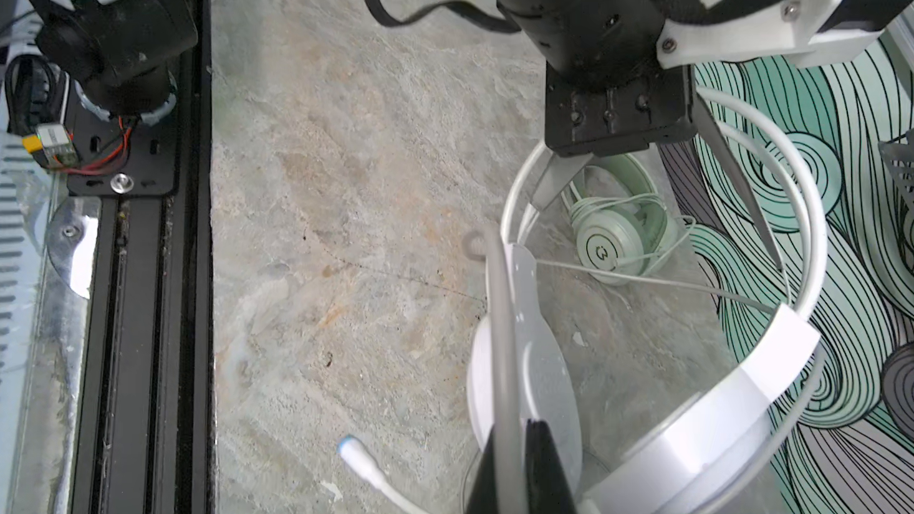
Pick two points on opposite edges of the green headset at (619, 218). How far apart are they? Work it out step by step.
Real span ≈ 15.0 cm
Edge pixels: (577, 245), (660, 193)
Span in the image = √((660 - 577)² + (245 - 193)²) = 98 px
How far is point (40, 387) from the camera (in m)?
0.307
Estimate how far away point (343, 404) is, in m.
0.401
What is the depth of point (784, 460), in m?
0.666
